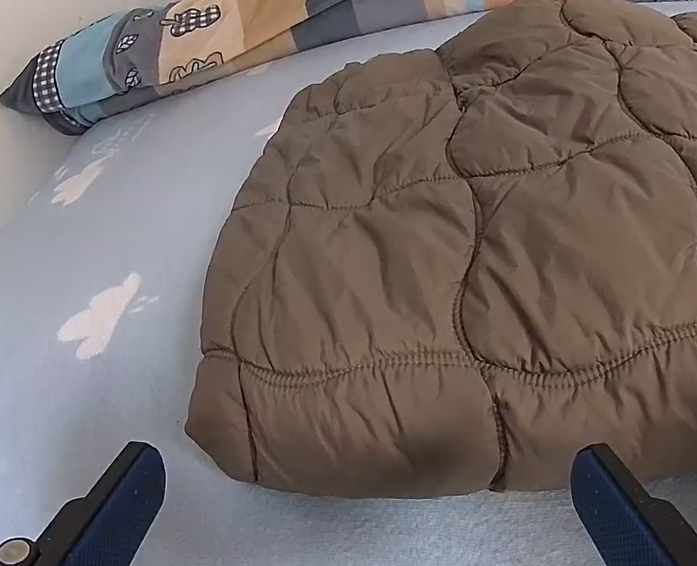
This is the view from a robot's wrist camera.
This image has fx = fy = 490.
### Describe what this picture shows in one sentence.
A brown quilted, padded item lies on a light-blue sheet with white patterns, with a colourful patchwork-print fabric item behind it and two dark gripper fingers at the bottom edge.

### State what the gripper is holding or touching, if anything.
The gripper is open and isn't holding anything.

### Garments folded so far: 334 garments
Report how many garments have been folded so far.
334 garments

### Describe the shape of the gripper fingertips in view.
They are elongated with rounded ends.

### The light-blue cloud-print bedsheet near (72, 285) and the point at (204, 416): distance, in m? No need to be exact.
That's roughly 0.34 m.

